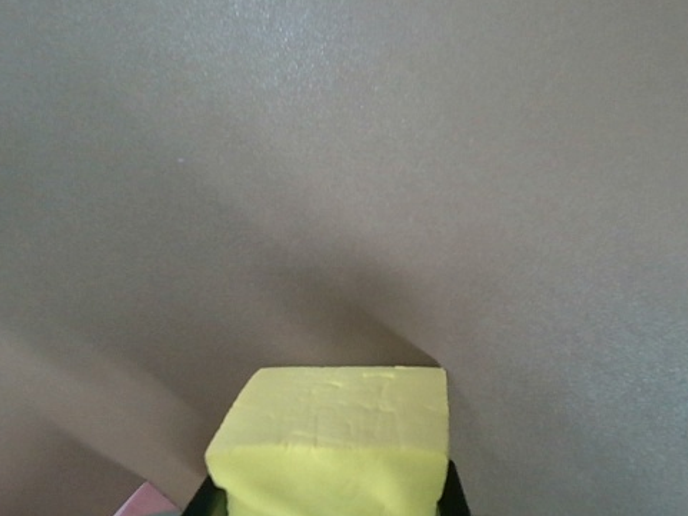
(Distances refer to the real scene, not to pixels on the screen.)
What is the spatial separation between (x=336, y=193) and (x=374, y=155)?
0.055ft

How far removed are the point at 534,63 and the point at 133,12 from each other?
0.12 meters

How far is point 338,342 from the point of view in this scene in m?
0.19

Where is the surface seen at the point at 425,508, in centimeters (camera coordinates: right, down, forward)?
(2.0, 6.0, 12.9)

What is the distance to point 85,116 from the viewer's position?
0.18 meters

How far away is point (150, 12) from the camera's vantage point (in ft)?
0.58

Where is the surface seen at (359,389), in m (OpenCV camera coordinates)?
(0.005, 0.040, 0.166)

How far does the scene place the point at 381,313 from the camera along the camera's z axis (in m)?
0.18

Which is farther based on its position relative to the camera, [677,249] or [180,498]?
[180,498]

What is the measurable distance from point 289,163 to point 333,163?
0.56 inches

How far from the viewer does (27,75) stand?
0.606ft

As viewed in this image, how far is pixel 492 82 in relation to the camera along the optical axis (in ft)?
0.55

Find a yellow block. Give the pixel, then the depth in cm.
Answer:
[333, 496], 13.2 cm

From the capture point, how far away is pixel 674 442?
17.8 cm

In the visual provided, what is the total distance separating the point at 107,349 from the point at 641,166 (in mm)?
186

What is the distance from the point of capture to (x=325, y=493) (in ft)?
0.43

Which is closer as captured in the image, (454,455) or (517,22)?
(517,22)

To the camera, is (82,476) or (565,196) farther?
(82,476)
